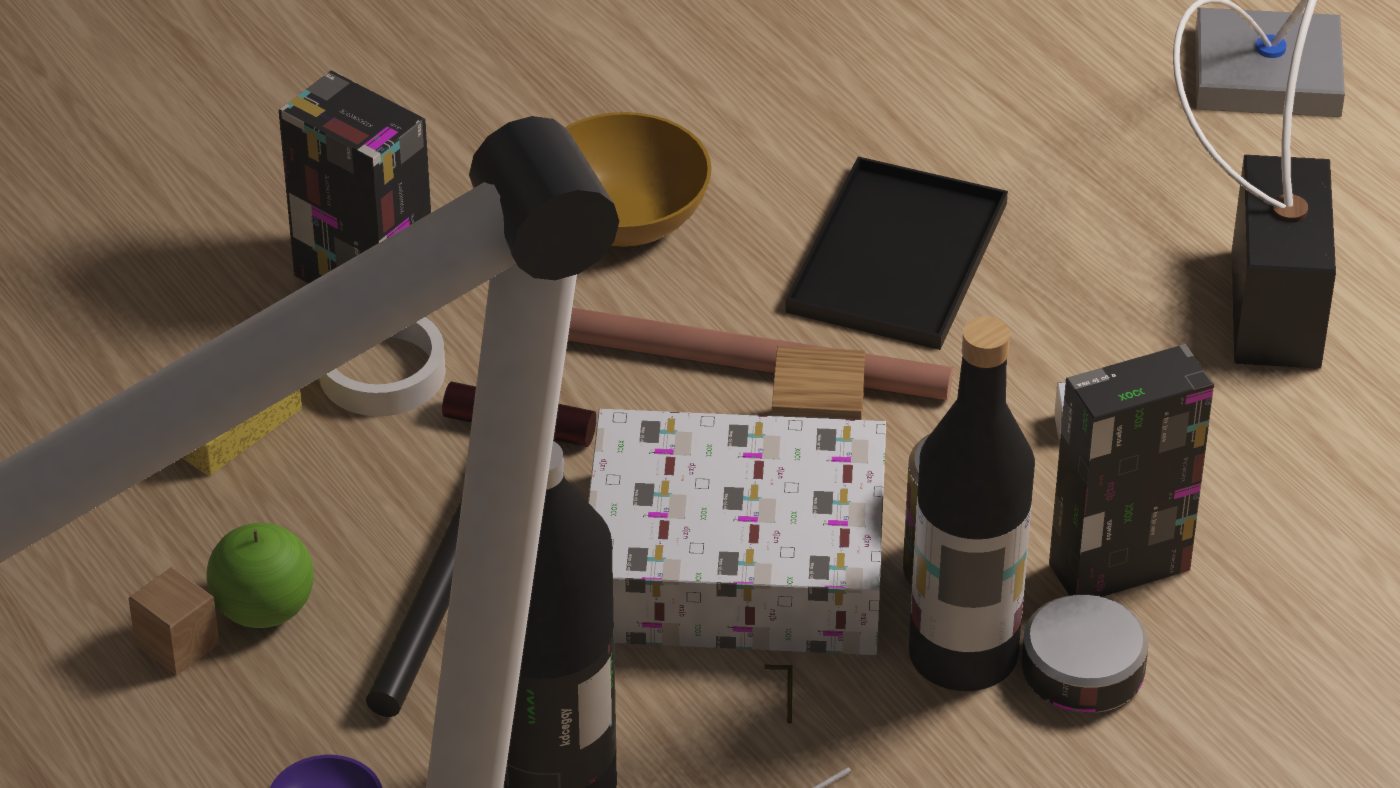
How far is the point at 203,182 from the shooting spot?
3063 mm

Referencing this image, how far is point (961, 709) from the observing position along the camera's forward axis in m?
2.670

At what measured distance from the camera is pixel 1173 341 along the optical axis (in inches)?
115.52

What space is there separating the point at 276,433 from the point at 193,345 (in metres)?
0.117

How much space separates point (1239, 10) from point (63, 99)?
938 mm

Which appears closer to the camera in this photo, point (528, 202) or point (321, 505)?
point (528, 202)

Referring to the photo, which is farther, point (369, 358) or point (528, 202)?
point (369, 358)

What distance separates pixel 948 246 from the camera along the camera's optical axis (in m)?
3.006

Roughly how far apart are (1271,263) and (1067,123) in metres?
0.319

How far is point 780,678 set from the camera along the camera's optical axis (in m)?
2.690

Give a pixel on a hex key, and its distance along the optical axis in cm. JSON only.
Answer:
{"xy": [789, 687], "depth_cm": 268.0}

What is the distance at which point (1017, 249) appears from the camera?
3.008 meters

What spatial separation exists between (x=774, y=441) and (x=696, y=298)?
237 mm

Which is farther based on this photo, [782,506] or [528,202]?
[782,506]

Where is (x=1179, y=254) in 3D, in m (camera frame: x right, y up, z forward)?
(0.368, 0.107, 3.004)

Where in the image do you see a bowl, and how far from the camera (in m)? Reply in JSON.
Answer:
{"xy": [645, 171], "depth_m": 3.056}

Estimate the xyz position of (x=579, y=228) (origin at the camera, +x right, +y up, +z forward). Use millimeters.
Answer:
(-63, 86, 2040)

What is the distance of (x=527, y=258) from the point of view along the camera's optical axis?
6.689 ft

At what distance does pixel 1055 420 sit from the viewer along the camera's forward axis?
113.02 inches
